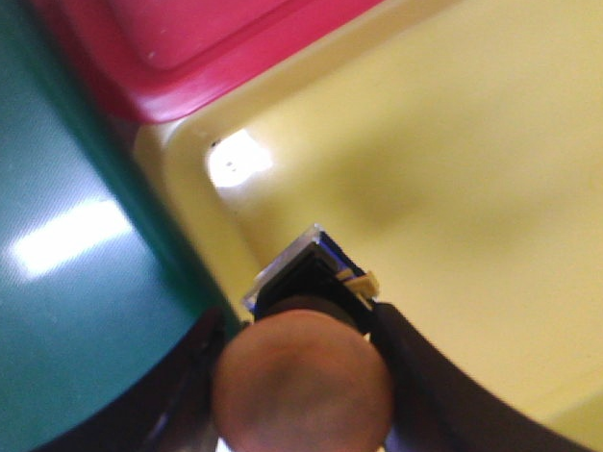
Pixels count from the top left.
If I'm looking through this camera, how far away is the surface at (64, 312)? Looks like 17.0 centimetres.
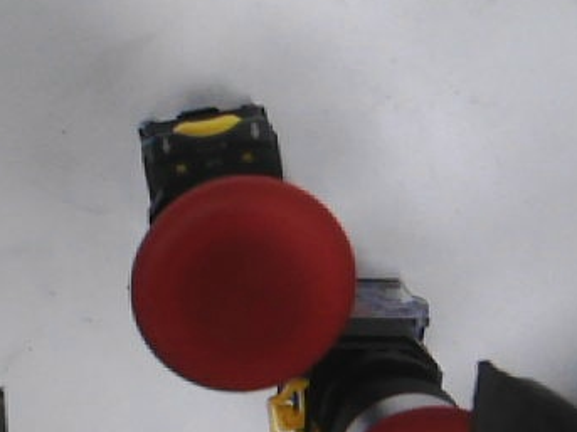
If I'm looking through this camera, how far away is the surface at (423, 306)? Looks like 20.9 centimetres.
